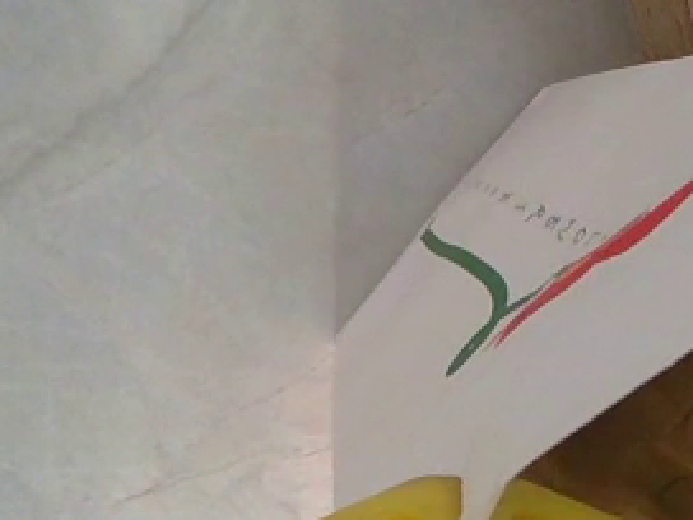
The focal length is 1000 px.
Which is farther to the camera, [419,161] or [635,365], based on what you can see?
[419,161]

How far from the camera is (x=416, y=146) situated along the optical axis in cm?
33.3

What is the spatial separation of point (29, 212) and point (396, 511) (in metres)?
0.266

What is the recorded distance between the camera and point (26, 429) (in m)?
0.330

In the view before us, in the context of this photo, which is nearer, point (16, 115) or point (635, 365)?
point (635, 365)

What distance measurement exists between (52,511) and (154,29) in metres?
0.155

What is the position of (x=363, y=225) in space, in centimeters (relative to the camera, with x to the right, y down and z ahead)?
(0.6, -1.2, 33.3)

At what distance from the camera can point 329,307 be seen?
0.334 metres

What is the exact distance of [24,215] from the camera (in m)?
0.327

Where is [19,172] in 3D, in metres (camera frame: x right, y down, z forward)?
(-0.102, -0.028, 0.327)

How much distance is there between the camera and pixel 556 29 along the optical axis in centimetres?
33.5

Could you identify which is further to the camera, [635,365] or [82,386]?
[82,386]

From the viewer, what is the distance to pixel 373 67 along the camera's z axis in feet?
1.088

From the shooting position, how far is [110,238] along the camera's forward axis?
329mm

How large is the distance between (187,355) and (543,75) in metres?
0.150

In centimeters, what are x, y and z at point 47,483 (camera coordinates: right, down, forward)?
(-9.2, 6.8, 33.1)

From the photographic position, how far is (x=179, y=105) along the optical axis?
32.9cm

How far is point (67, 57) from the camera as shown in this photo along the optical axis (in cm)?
32.6

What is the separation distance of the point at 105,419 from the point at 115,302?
3.7 cm

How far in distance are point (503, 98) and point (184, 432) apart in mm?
151
